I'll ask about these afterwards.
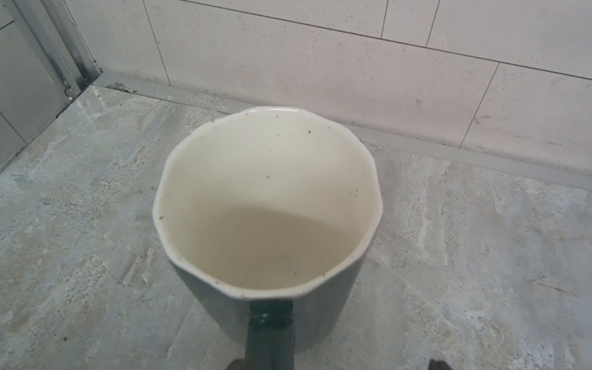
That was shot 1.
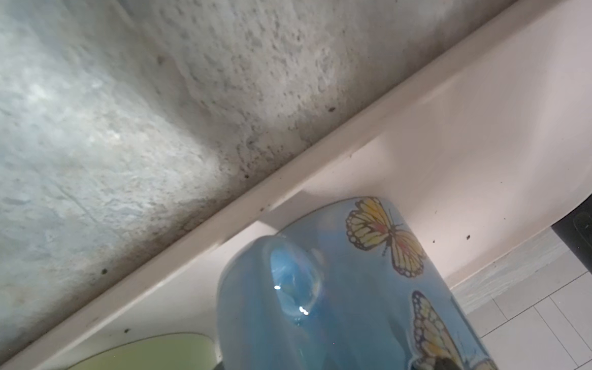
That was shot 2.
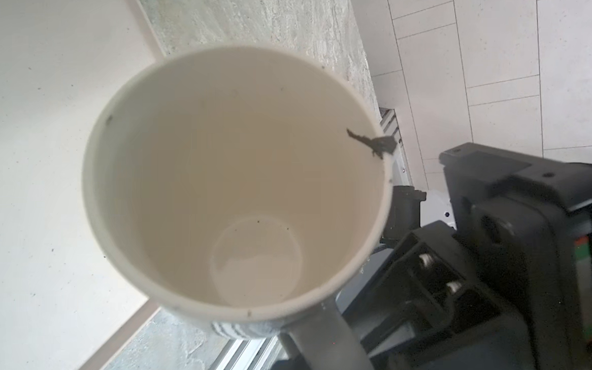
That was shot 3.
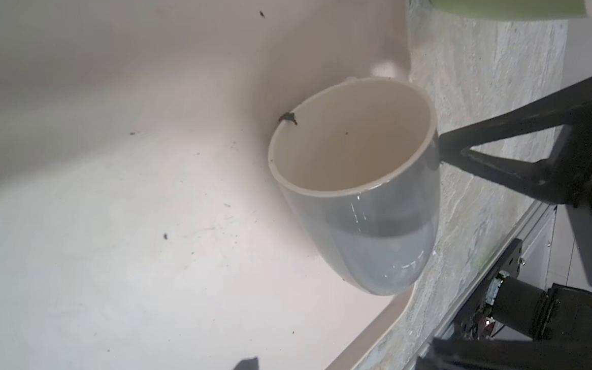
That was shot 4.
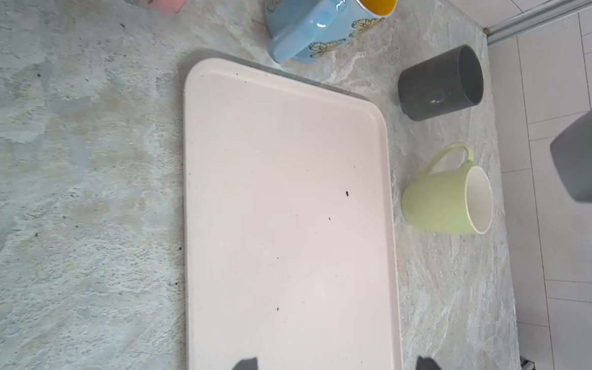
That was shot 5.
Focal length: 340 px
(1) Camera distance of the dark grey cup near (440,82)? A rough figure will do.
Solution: 44 cm
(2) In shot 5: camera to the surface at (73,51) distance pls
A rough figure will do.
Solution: 26 cm
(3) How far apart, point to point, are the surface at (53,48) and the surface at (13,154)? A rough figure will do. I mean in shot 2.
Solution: 3 cm
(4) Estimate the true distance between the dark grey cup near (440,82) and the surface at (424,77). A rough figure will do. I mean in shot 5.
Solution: 3 cm
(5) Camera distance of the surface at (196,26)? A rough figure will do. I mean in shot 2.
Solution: 7 cm
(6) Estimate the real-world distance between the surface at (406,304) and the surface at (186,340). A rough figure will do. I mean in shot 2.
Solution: 12 cm
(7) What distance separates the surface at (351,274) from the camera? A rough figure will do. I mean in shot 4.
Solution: 17 cm
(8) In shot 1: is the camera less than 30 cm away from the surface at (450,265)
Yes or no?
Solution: Yes
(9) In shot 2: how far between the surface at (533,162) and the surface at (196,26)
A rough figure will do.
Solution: 21 cm
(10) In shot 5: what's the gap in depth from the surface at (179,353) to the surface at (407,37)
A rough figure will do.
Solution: 25 cm
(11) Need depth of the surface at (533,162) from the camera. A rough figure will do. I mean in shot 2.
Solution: 20 cm
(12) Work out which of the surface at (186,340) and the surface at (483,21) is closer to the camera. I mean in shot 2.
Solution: The surface at (483,21)
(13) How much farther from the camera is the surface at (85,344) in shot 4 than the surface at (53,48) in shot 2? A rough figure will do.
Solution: 8 cm
